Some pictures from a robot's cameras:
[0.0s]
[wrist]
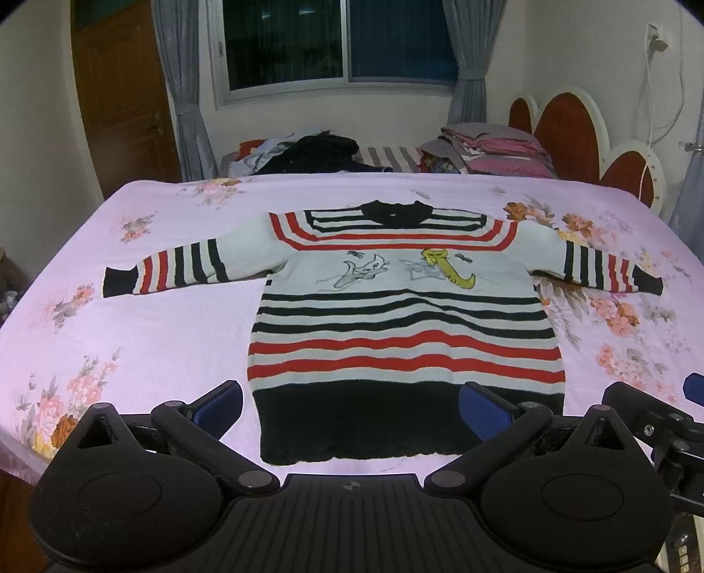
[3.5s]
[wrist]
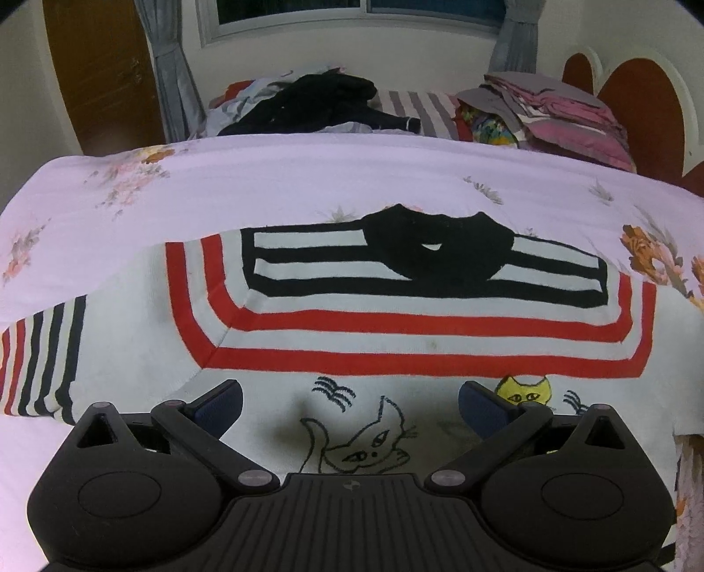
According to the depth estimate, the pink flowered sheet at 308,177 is 0.39 m from the camera.
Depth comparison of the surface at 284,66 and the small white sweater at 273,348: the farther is the surface at 284,66.
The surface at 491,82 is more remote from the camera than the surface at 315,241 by 0.70 m.
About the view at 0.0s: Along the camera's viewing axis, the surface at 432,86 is 1.80 m out.
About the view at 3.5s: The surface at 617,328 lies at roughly 0.24 m from the camera.
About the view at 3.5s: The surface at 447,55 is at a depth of 1.32 m.
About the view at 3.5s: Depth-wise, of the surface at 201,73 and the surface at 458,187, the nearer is the surface at 458,187.
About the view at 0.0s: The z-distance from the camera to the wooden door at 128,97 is 1.59 m.
